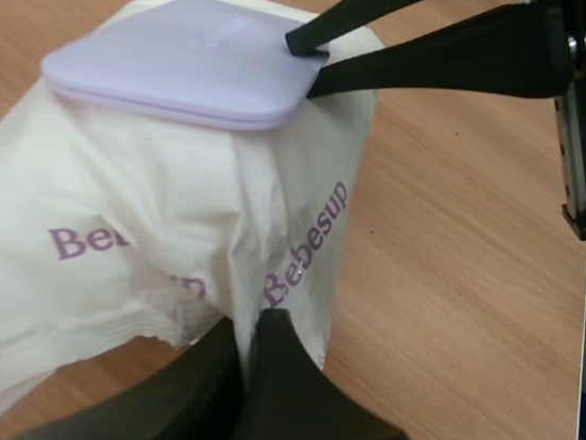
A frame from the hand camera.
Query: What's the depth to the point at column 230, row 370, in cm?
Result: approx. 9.2 centimetres
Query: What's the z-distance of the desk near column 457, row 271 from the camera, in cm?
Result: approx. 23.7 centimetres
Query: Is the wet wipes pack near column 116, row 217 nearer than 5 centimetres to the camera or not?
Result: no
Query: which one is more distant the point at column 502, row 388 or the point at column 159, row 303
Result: the point at column 502, row 388
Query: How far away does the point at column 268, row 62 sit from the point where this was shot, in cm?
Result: approx. 13.8 centimetres
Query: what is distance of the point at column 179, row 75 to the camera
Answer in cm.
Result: approx. 12.3 centimetres
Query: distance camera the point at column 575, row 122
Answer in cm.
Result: approx. 11.7 centimetres
